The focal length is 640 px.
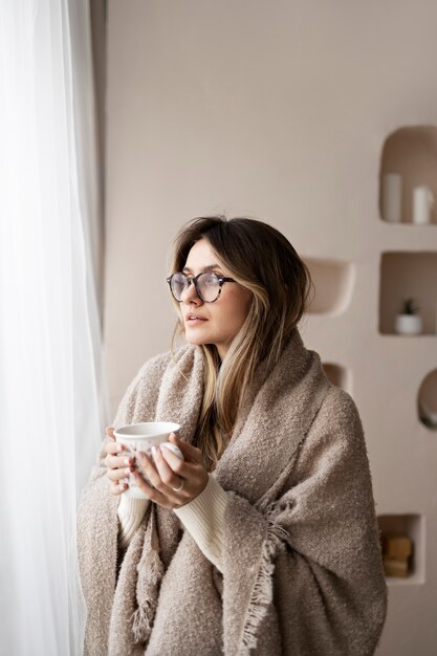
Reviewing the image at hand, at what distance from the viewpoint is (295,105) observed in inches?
84.5

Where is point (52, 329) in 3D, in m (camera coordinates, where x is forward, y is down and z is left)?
(1.19, 0.00, 0.31)

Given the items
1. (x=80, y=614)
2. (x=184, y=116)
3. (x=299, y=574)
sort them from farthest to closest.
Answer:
(x=184, y=116), (x=80, y=614), (x=299, y=574)

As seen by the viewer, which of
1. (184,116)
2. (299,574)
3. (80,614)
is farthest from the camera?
(184,116)

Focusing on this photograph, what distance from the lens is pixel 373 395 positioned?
2.24m

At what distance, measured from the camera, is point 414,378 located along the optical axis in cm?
228

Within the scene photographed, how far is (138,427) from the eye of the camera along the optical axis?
1.05m

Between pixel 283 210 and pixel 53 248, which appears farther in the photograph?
pixel 283 210

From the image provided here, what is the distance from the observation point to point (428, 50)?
7.32 ft

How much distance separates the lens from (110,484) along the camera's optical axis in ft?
4.00

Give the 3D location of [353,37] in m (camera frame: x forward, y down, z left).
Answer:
(2.18, -0.99, -0.46)

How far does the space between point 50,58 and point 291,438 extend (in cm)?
82

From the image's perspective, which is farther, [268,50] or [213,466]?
[268,50]

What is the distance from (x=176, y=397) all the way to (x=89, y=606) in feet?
1.39

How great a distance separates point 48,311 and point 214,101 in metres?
1.21

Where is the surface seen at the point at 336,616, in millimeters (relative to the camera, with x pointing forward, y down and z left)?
(1138, 513, -211)

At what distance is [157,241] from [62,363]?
3.03 feet

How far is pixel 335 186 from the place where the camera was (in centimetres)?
219

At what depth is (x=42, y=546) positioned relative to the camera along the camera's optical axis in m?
1.12

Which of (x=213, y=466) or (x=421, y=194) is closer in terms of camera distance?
(x=213, y=466)

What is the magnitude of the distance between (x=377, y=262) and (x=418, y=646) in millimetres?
1371

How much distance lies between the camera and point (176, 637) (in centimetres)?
108

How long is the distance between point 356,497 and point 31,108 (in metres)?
0.88
